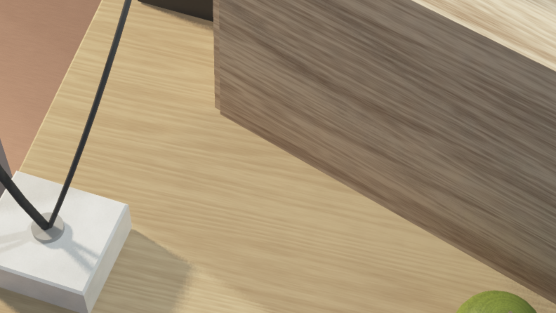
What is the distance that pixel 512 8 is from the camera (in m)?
0.621

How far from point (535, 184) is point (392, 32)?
0.147 m

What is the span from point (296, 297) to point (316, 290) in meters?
0.018

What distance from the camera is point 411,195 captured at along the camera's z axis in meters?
0.775

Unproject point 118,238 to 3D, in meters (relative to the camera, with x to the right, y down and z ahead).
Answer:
(-0.124, 0.064, 0.759)

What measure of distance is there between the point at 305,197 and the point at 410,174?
0.327 ft

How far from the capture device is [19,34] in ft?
6.207

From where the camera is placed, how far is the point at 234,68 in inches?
31.28

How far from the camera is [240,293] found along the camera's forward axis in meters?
0.759

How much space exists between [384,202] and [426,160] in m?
0.085

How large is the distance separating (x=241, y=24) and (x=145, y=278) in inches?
8.31

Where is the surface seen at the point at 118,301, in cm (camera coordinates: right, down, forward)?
(-12.3, 11.1, 75.1)

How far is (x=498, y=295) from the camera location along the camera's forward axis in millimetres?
703

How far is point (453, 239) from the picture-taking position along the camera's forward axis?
784 mm

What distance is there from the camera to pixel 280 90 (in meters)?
0.779

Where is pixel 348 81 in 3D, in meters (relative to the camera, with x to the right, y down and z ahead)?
(0.052, -0.055, 0.719)

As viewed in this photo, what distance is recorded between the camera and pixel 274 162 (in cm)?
83.1
